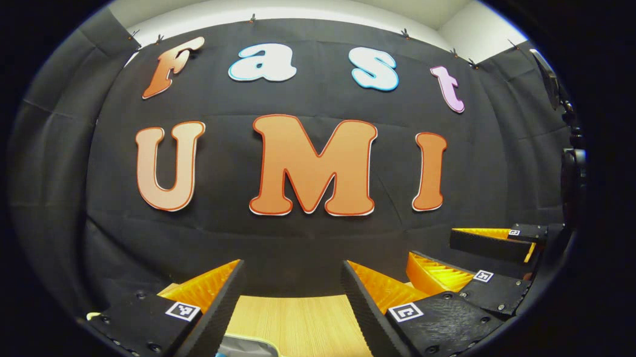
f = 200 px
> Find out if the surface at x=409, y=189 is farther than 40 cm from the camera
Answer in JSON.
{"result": true}
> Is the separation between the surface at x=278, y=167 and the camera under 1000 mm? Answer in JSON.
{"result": true}
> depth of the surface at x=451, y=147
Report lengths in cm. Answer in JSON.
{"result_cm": 66.0}
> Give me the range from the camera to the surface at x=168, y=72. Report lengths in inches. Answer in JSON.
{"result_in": 19.5}
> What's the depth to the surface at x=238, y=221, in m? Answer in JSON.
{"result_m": 0.515}
